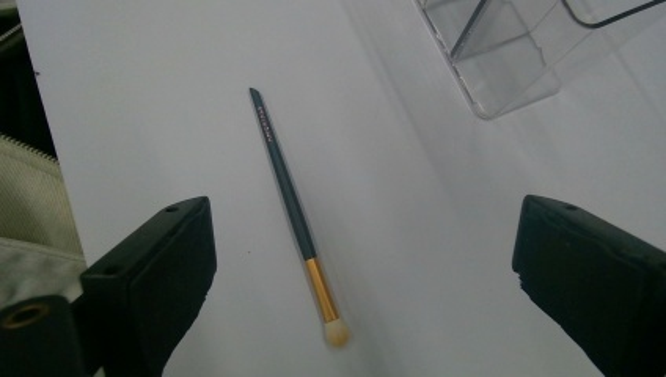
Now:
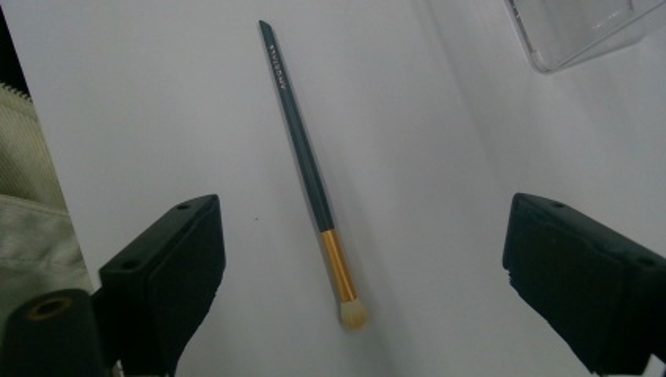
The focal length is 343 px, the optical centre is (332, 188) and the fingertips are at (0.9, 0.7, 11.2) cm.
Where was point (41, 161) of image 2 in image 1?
[58, 212]
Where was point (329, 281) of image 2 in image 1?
[313, 304]
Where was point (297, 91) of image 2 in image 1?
[283, 144]
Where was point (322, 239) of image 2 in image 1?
[307, 267]
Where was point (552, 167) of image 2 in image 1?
[502, 198]
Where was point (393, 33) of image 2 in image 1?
[360, 94]
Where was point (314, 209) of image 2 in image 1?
[298, 241]
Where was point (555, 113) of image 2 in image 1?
[498, 152]
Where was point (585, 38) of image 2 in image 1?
[514, 90]
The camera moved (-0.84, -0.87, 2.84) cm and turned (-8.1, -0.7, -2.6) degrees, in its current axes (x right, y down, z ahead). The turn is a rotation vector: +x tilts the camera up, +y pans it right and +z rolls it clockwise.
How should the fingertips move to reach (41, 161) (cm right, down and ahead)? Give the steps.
Match in image 1: (58, 212)
Lens distortion: small
With the camera's turn undone = (58, 212) rotated by (8.1, 0.7, 2.6) degrees = (64, 151)
Shift in x = 64 − 41 = 23 px
Pixels from centre = 64 − 332 = -268 px
Depth = (focal length × move right − pixels from centre × move ahead) ÷ shift = (343 × (-0.84) − (-268) × 2.84) ÷ 23 = (-288.12 − (-761.12)) ÷ 23 = 473 ÷ 23 = 20.6 cm
Right of the camera ≈ -17.7 cm
Down from the camera ≈ -1.7 cm
From the fingertips = (right, down, depth) − fingertips = (-17.7, -1.7, 20.6) − (0.9, 0.7, 11.2) = (-18.6, -2.4, 9.4) cm
Between the fingers? no
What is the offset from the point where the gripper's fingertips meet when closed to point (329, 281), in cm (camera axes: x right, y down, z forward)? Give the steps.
Match in image 1: (313, 304)
Lens distortion: small
With the camera's turn undone = (313, 304) rotated by (8.1, 0.7, 2.6) degrees = (314, 251)
Shift in y = 251 − 281 = -30 px
Pixels from centre = 251 − 188 = 63 px
Depth = (focal length × move down − pixels from centre × move ahead) ÷ shift = (343 × (-0.87) − 63 × 2.84) ÷ (-30) = (-298.41 − 178.92) ÷ (-30) = -477.33 ÷ (-30) = 15.9 cm
Right of the camera = (x − centre x) × depth ÷ focal length = (329 − 332) × 15.9 ÷ 343 = -0.1 cm
Down from the camera = (y − centre y) × depth ÷ focal length = (281 − 188) × 15.9 ÷ 343 = 4.3 cm
From the fingertips = (right, down, depth) − fingertips = (-0.1, 4.3, 15.9) − (0.9, 0.7, 11.2) = (-1.0, 3.6, 4.7) cm
Between the fingers? no
